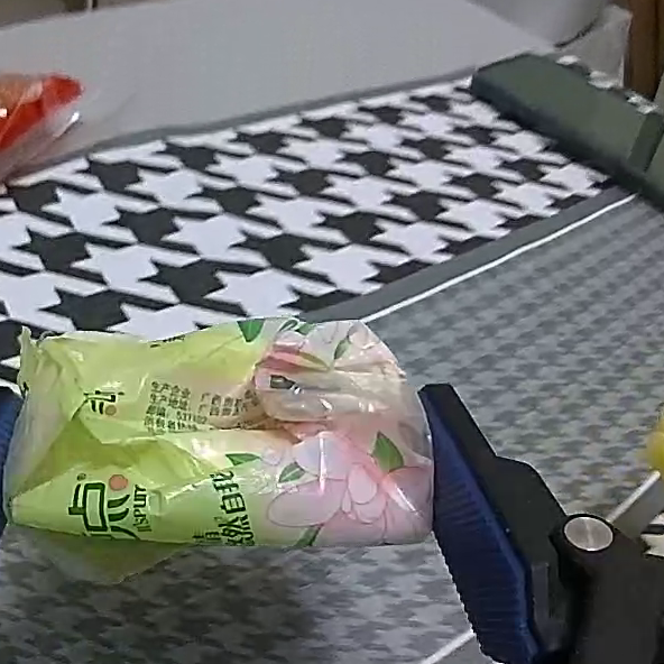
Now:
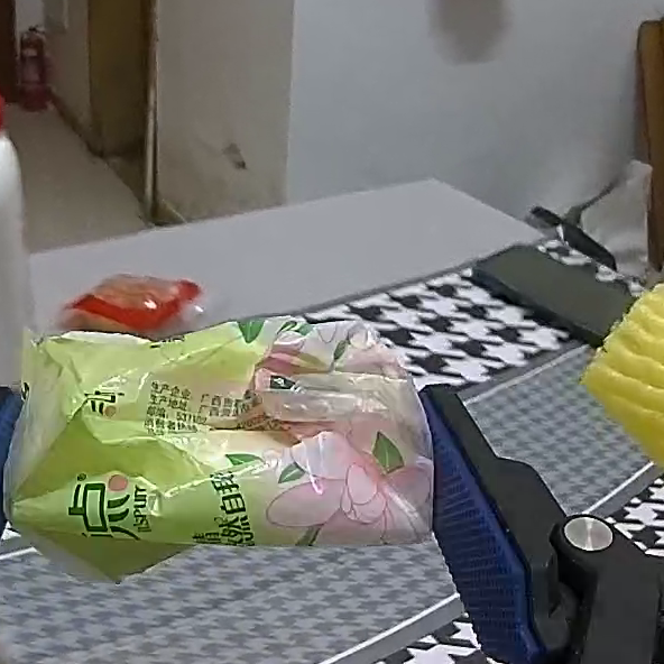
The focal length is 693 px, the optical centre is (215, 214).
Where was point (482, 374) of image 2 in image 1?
[497, 226]
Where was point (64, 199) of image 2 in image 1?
[0, 23]
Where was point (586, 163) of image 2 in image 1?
[562, 0]
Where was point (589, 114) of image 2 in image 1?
out of view
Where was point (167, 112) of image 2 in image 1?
out of view
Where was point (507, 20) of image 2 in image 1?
out of view
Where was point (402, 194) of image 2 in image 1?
out of view
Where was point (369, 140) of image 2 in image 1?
out of view
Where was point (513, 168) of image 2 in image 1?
out of view
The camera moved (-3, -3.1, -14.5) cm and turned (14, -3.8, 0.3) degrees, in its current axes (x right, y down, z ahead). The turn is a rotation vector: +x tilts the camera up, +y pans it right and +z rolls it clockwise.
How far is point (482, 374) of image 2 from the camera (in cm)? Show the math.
In image 1: (497, 226)
Lens distortion: too large to triangulate
Depth ≈ 40.2 cm
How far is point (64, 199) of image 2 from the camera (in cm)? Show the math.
In image 1: (0, 23)
Lens distortion: too large to triangulate
Depth ≈ 258.8 cm
